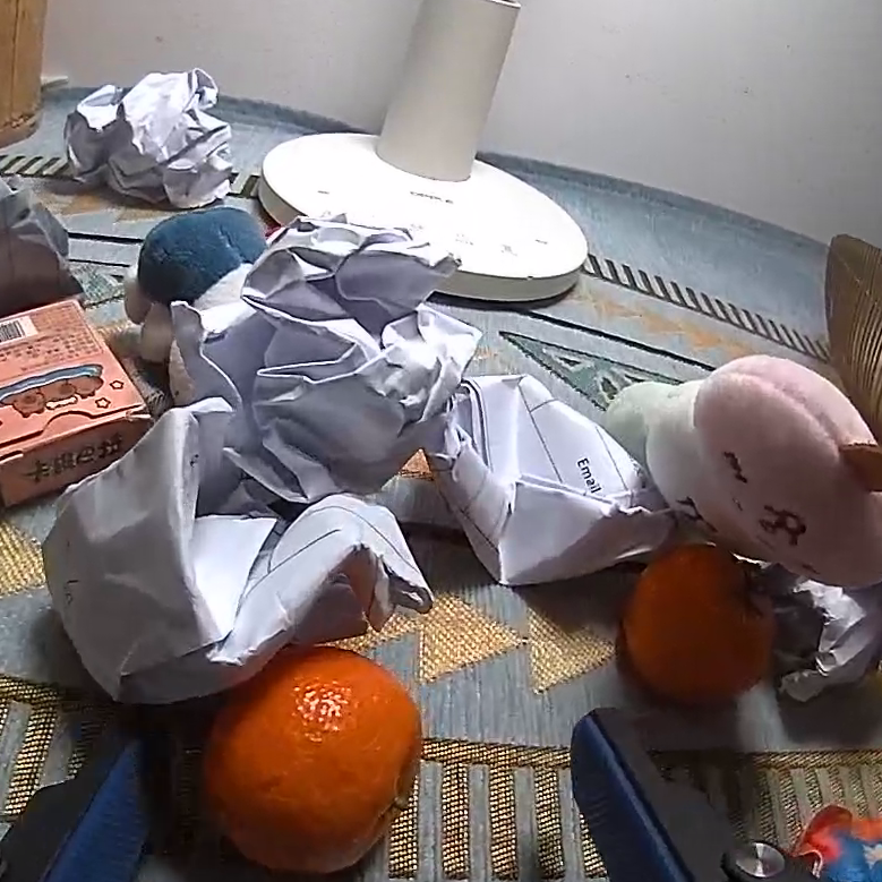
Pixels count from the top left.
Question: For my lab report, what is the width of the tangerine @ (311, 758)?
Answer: Looks like 30 millimetres.

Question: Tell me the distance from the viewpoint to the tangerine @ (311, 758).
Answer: Its depth is about 97 millimetres.

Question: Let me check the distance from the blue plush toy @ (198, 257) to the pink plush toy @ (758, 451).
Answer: About 134 millimetres, straight-line.

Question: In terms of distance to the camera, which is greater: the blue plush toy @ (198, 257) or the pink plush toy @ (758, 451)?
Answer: The more distant is the blue plush toy.

